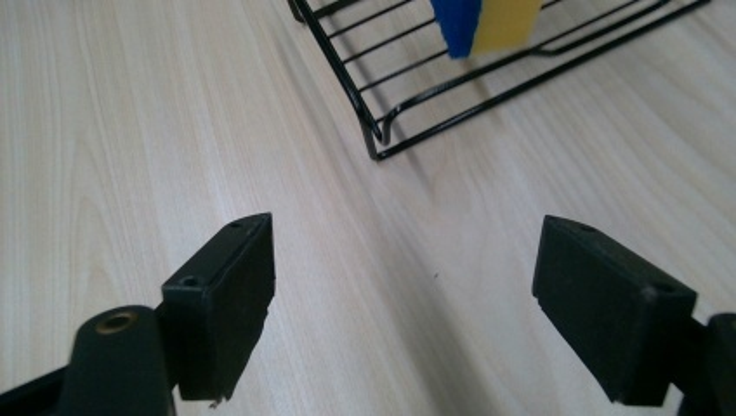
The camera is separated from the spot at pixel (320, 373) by 16 centimetres.
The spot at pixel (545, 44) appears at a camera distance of 20 centimetres.
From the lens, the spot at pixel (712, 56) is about 19 centimetres away.
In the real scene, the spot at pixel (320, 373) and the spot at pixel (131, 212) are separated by 13 centimetres, point to point.
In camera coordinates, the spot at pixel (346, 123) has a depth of 20 centimetres.
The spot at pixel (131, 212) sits 20 centimetres from the camera.
